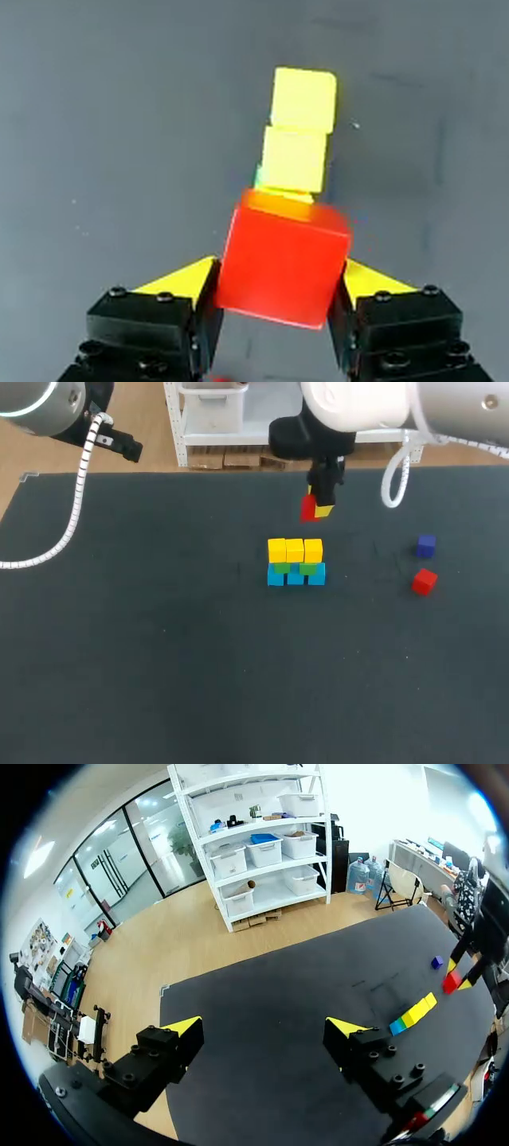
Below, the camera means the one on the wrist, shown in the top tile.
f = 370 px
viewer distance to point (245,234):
9.4 cm
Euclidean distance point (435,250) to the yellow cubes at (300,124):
17.6 cm
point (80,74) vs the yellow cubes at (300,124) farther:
point (80,74)
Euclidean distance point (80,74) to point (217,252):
18.6 cm
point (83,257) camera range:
30.5 cm
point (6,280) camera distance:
32.2 cm
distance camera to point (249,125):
27.4 cm
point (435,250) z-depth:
27.6 cm
